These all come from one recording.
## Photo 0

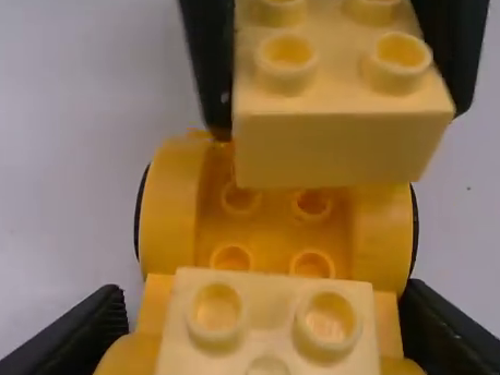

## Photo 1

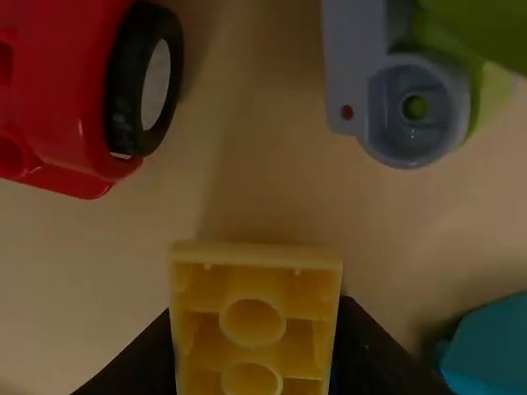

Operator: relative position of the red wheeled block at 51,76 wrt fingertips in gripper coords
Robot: left 30 mm, up 63 mm and back 17 mm
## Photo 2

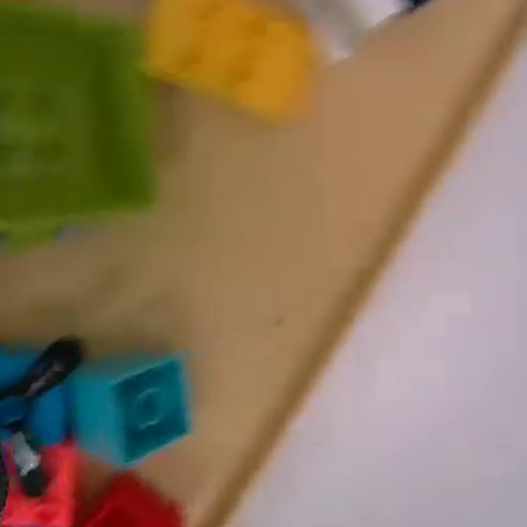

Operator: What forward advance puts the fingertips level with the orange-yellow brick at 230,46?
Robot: 131 mm
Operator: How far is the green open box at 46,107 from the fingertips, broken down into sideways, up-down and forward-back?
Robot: left 71 mm, up 36 mm and forward 105 mm
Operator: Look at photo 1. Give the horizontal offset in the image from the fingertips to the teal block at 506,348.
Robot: right 53 mm
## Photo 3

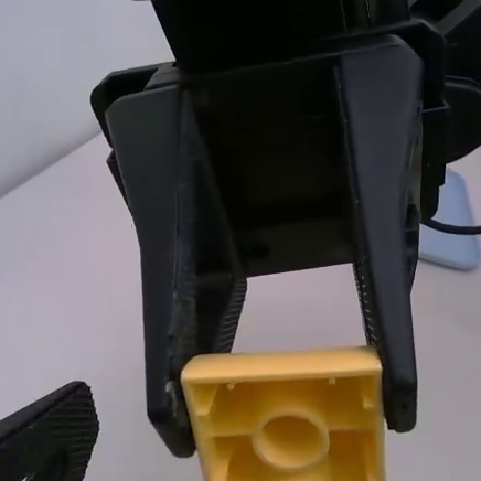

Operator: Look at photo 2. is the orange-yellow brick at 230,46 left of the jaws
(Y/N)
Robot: Y
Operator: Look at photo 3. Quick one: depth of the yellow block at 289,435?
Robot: 73 mm
